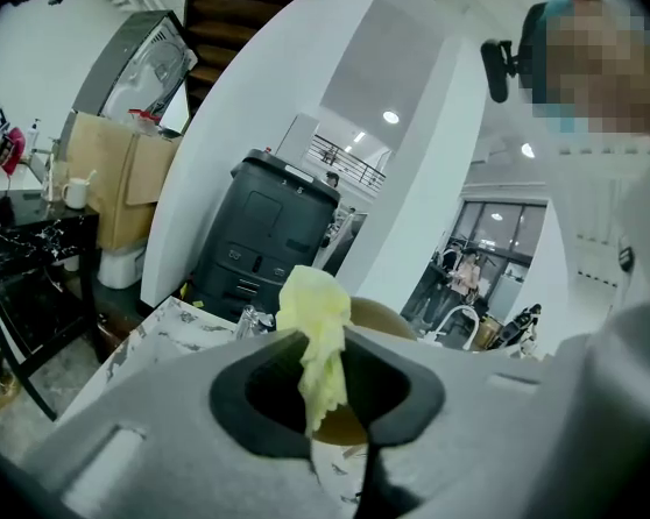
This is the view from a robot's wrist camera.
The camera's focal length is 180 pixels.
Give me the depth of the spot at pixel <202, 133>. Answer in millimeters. ~508 millimeters
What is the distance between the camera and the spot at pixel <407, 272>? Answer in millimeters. ~571 millimeters
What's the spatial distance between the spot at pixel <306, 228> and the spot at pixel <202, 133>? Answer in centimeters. ~61.7 centimeters
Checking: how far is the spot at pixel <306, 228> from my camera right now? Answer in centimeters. ~82.2 centimeters
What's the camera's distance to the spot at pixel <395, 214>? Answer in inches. ~20.7 inches
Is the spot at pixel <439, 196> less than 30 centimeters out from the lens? no
